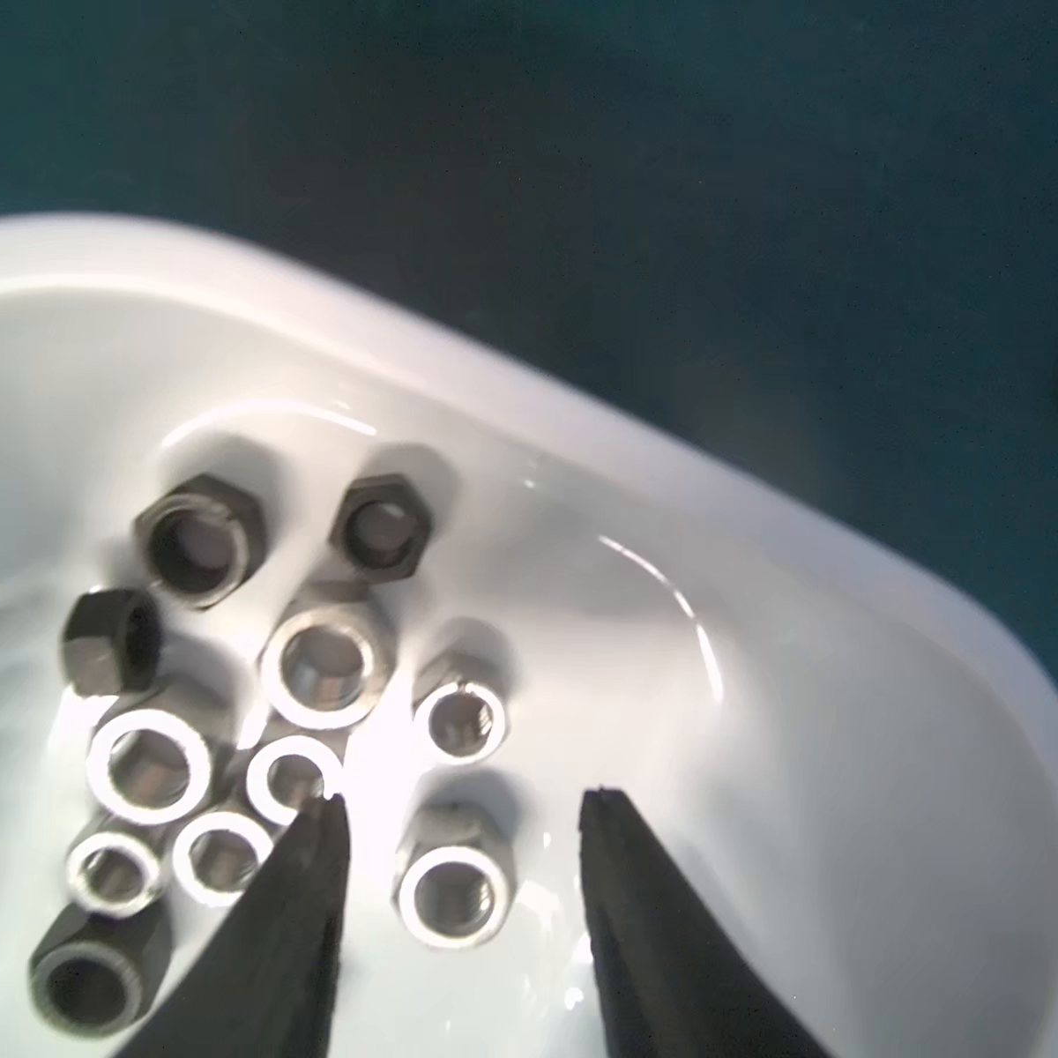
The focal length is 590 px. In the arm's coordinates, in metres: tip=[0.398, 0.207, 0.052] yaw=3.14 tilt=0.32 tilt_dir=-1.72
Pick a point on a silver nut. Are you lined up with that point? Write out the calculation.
Silver nut: at (454, 890)
Where the gripper would land: (464, 756)
Gap right in the image ≈ -0.002 m
Gap up in the image ≈ -0.031 m
Image right, in the arm's axes = (cos(yaw), sin(yaw)) = (cos(3.14), sin(3.14)) = (-1.000, 0.002)
Image up, in the arm's axes = (-sin(yaw), cos(yaw)) = (-0.002, -1.000)
Move = gap right × image right + gap up × image up = -0.002 × (-1.000, 0.002) + (-0.031) × (-0.002, -1.000) = (0.002, 0.031) m
Target = tip + move = (0.398, 0.207) + (0.002, 0.031) = (0.400, 0.238) m
Length of the move = √(0.002² + 0.031²) = 0.031 m
Lined up (within 0.02 m)? 0.031 ≥ 0.02, so no
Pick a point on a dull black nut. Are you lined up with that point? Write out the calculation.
Dull black nut: at (113, 633)
Where the gripper would land: (464, 756)
Gap right in the image ≈ -0.064 m
Gap up in the image ≈ 0.029 m
Image right, in the arm's axes = (cos(yaw), sin(yaw)) = (cos(3.14), sin(3.14)) = (-1.000, 0.002)
Image up, in the arm's axes = (-sin(yaw), cos(yaw)) = (-0.002, -1.000)
Move = gap right × image right + gap up × image up = -0.064 × (-1.000, 0.002) + 0.029 × (-0.002, -1.000) = (0.064, -0.029) m
Target = tip + move = (0.398, 0.207) + (0.064, -0.029) = (0.462, 0.178) m
Length of the move = √(0.064² + (-0.029)²) = 0.070 m
Lined up (within 0.02 m)? 0.070 ≥ 0.02, so no
